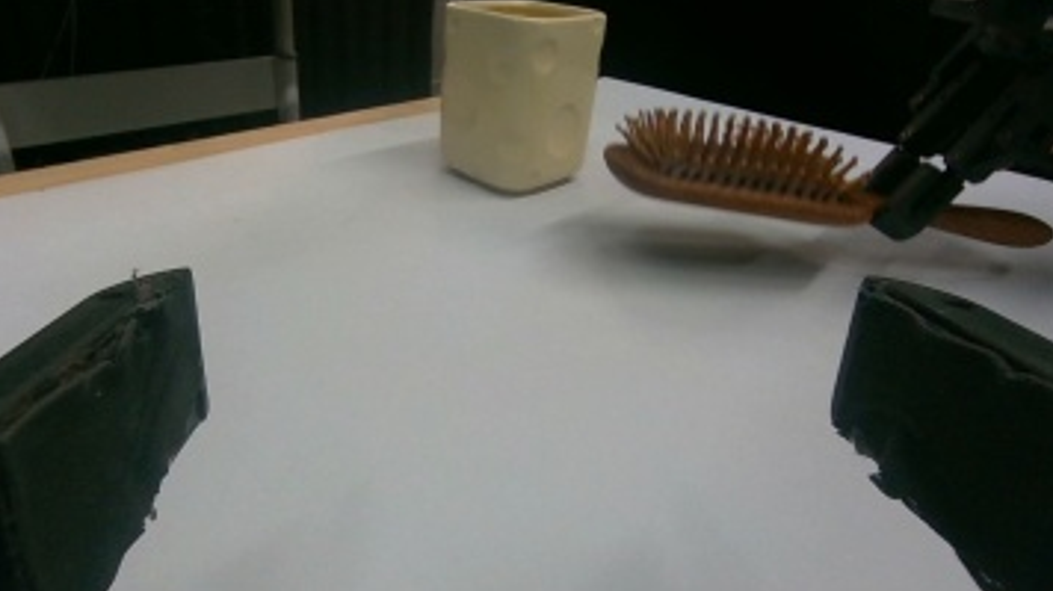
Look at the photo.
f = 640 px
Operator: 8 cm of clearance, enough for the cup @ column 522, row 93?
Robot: No.
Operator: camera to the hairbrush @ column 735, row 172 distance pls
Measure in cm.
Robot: Its depth is about 31.2 cm.
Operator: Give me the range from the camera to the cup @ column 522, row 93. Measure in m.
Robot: I'd say 0.378 m.
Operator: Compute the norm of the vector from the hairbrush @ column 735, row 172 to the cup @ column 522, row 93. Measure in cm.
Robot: Roughly 13.1 cm.
